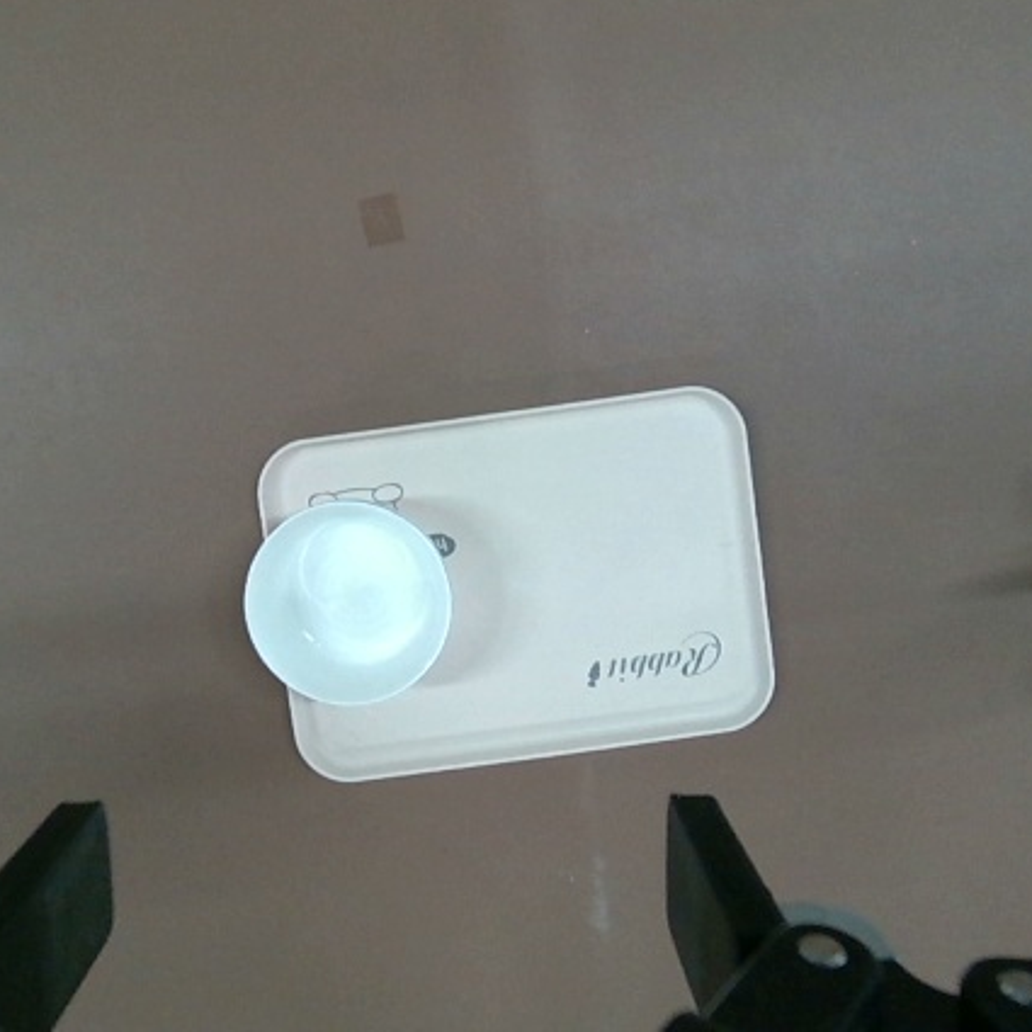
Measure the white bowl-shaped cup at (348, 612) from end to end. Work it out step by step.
Physical size: about 12.0 cm
Opposite edges: (348, 501), (348, 705)
Size in pixels = 705 - 501 = 204 px
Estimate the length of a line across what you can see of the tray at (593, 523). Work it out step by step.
Physical size: about 21.9 cm
Opposite edges: (495, 416), (542, 755)
Size in pixels = sqrt((542 - 495)^2 + (755 - 416)^2) = 342 px
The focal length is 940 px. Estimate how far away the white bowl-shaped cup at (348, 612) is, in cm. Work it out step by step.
Depth = focal length * physical size / size in pixels = 940 * 12.0 / 204 = 55.3 cm
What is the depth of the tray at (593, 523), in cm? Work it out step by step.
Depth = focal length * physical size / size in pixels = 940 * 21.9 / 342 = 60.2 cm
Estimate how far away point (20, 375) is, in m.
0.59
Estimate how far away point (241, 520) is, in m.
0.60
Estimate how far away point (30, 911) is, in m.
0.12
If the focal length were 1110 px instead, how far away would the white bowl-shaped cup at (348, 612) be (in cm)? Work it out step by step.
Depth = focal length * physical size / size in pixels = 1110 * 12.0 / 204 = 65.3 cm
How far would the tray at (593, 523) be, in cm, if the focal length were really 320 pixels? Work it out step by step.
Depth = focal length * physical size / size in pixels = 320 * 21.9 / 342 = 20.5 cm
